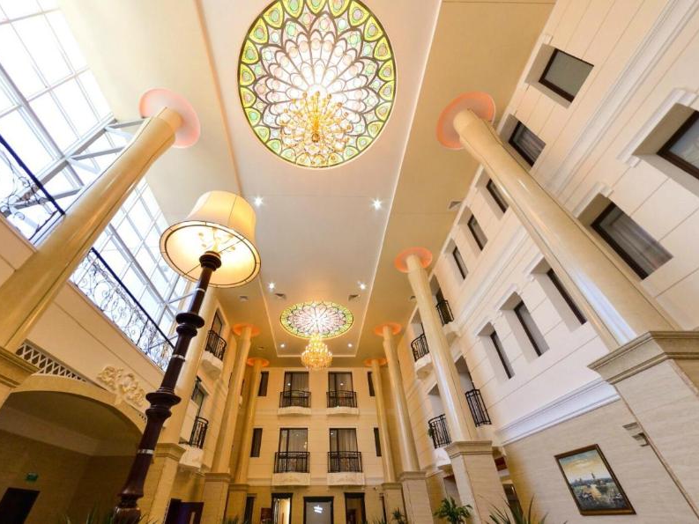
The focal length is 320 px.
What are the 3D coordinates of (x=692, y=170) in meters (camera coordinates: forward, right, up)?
(2.96, 2.82, 0.76)

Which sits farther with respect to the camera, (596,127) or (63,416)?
(63,416)

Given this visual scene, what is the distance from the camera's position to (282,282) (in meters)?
8.67

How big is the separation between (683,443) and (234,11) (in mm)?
6137

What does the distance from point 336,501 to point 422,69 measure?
1190 centimetres

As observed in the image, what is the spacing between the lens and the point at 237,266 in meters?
1.99

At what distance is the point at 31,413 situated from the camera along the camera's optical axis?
4584 millimetres

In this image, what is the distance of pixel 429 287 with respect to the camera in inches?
310

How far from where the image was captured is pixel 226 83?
4.83 m

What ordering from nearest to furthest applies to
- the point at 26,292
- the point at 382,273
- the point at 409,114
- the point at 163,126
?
the point at 26,292, the point at 163,126, the point at 409,114, the point at 382,273

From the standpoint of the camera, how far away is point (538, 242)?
3.43m

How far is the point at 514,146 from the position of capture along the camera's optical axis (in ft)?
17.8

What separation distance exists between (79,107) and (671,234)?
7.08m

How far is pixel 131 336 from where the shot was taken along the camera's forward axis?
14.7 ft

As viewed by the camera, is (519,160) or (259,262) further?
(519,160)

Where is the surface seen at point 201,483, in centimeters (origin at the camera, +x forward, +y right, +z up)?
(772, -380, -561)

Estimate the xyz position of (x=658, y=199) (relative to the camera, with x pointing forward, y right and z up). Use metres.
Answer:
(3.08, 2.67, 0.55)

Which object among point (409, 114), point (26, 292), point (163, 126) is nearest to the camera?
point (26, 292)

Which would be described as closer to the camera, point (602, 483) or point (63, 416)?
point (602, 483)

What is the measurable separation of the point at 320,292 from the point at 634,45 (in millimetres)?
7516

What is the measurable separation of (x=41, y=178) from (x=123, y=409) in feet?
10.3

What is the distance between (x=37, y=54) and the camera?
11.7 feet

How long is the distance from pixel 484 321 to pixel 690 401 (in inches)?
156
